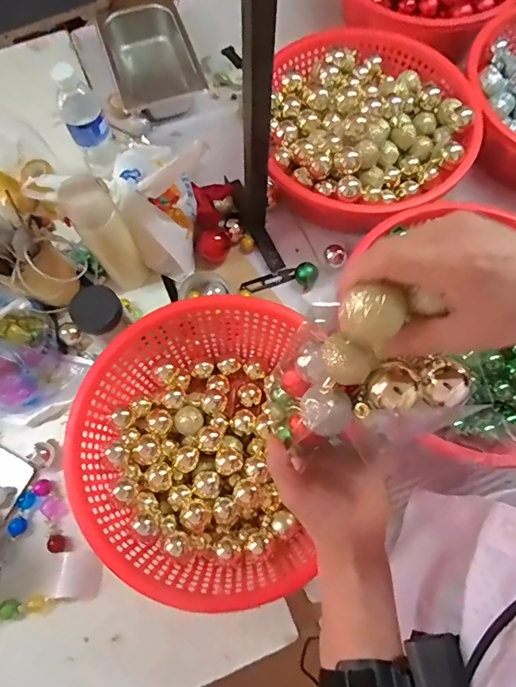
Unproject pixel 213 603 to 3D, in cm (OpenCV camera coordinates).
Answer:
(-4.8, 28.1, 47.7)

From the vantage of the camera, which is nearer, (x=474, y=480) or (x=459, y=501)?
(x=459, y=501)

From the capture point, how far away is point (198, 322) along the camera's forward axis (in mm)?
631

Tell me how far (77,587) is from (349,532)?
1.365 ft

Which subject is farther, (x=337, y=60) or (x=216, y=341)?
(x=337, y=60)

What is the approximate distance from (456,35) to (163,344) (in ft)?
2.434

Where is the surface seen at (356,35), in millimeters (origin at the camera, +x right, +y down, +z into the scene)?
(169, -531, 759)

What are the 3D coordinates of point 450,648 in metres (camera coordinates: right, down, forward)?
(0.135, 0.215, 0.310)

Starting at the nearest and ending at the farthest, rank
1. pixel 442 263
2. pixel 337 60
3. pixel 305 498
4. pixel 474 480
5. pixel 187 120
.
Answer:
pixel 442 263 → pixel 305 498 → pixel 474 480 → pixel 337 60 → pixel 187 120

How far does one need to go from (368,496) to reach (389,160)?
53.3 centimetres

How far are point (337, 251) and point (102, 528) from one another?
53.1 cm

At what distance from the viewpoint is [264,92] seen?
0.518m

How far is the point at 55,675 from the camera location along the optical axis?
573 mm

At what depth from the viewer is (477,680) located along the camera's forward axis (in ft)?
0.902

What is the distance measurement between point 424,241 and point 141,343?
443 millimetres

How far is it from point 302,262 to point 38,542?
58.5cm

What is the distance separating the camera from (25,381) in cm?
63.6

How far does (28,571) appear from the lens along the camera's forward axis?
0.606 meters

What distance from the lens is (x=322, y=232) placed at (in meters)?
0.773

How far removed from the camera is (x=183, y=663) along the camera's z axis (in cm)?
57.3

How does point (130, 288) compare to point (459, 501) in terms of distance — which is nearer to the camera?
point (459, 501)

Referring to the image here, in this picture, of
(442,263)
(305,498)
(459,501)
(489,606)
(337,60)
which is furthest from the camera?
(337,60)

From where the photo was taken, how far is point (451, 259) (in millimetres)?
232
